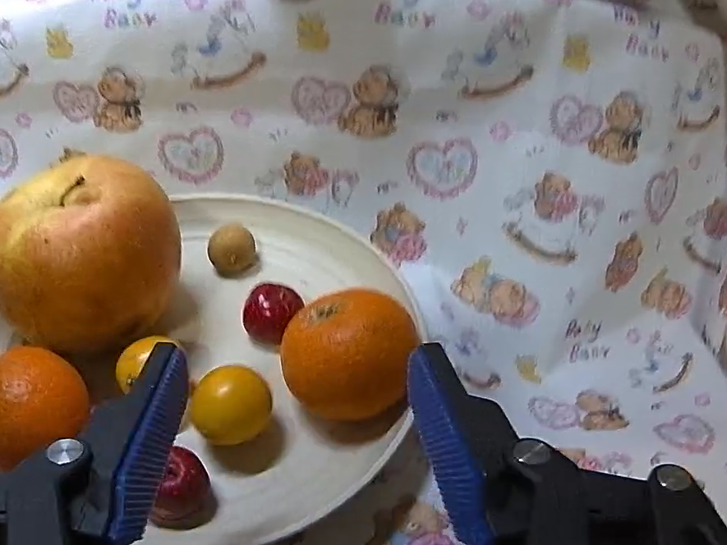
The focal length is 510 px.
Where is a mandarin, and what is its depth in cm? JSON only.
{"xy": [347, 349], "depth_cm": 15.9}
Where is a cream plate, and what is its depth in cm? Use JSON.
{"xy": [282, 482], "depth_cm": 15.4}
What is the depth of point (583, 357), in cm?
23.5
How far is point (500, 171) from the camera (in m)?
0.24
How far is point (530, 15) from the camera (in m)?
0.20
